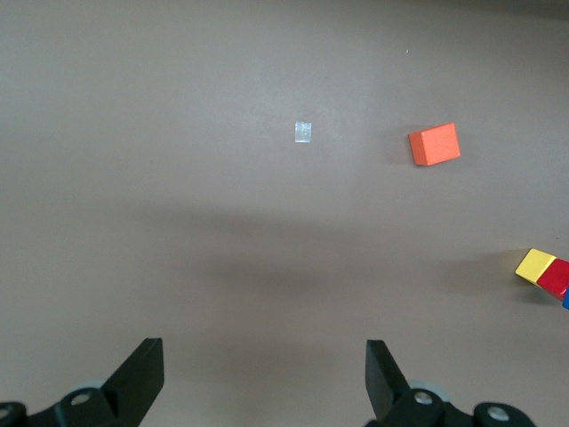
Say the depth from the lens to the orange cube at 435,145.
Somewhere near 490 millimetres.

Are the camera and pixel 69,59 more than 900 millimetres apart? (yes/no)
No

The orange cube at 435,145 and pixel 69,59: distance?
approx 545 millimetres

